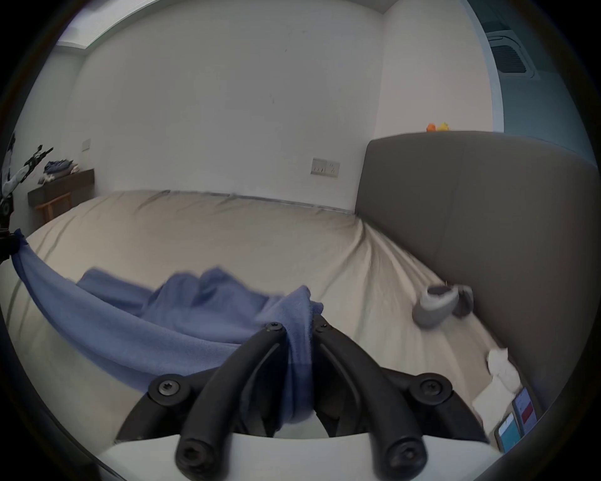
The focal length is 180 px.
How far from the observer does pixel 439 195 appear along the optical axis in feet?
1.487

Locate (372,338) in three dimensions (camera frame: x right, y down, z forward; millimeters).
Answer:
(120, 163, 254)

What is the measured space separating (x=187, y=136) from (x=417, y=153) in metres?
1.248

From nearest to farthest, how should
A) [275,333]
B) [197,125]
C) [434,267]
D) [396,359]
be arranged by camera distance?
[275,333]
[396,359]
[434,267]
[197,125]

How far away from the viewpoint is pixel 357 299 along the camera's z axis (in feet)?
1.136

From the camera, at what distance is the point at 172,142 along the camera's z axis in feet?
2.746

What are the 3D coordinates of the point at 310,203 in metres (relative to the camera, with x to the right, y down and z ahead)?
(0.061, -0.244, 1.131)

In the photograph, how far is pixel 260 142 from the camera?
0.937 meters

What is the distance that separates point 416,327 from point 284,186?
99.6cm

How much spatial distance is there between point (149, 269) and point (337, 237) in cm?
60.1

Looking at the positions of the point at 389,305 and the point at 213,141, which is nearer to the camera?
the point at 389,305

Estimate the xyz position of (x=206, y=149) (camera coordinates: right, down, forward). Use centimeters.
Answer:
(-58.2, -56.4, 90.3)

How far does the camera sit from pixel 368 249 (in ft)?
1.947

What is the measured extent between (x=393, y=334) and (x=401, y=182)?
632mm

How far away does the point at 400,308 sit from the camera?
0.327 meters

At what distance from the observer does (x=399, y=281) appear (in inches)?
16.76

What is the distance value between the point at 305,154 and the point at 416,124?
25.64 inches

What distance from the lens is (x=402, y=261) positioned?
538mm

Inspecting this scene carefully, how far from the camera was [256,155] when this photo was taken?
96.8 cm

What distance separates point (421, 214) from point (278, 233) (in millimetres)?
521

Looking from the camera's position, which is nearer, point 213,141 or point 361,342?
point 361,342

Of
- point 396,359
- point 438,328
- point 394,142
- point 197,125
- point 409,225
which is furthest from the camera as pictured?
point 197,125

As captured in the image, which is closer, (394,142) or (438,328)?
(438,328)
